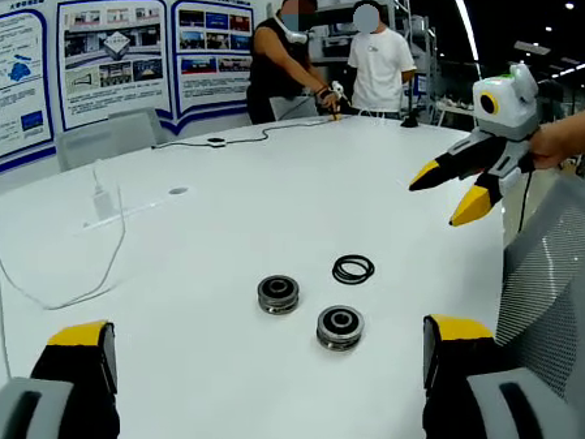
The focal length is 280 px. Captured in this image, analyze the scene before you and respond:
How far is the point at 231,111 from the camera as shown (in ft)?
8.54

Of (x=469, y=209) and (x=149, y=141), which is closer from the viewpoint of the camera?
(x=469, y=209)

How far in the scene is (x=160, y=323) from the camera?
24.0 cm

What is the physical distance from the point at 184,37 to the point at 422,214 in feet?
7.93

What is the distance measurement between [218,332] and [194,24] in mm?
2598

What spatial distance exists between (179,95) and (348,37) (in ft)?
5.61

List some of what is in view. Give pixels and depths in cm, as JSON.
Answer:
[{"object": "wheels", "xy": [278, 293], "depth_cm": 26.2}]

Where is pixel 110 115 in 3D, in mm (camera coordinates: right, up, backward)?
(-1400, 789, -1676)

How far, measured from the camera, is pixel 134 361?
0.637 feet

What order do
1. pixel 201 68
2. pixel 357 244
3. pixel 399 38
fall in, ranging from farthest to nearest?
pixel 201 68, pixel 399 38, pixel 357 244

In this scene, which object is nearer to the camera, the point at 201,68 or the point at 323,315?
the point at 323,315

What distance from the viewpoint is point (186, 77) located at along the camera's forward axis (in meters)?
2.08

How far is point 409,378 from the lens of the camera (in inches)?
7.38

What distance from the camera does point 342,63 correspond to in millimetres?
2296

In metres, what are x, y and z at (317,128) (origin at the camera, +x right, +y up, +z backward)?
(0.119, 0.417, -1.220)

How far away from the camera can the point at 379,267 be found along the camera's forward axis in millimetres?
325

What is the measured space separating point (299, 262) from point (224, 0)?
279.6cm

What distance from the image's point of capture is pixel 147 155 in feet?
2.88
